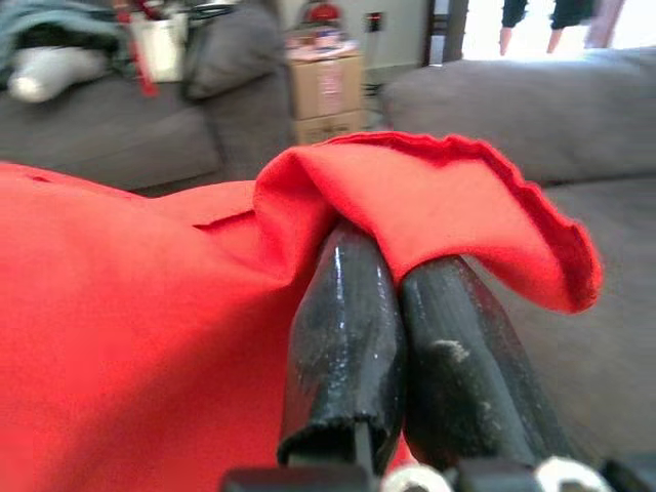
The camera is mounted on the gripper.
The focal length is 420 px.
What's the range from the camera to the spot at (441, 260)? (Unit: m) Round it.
0.06
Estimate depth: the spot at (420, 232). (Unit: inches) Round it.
3
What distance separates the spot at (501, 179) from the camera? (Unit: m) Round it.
0.08
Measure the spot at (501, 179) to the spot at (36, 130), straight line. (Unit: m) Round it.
1.20
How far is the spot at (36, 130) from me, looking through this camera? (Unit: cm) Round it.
99
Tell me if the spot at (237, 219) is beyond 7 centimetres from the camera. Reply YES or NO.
YES.
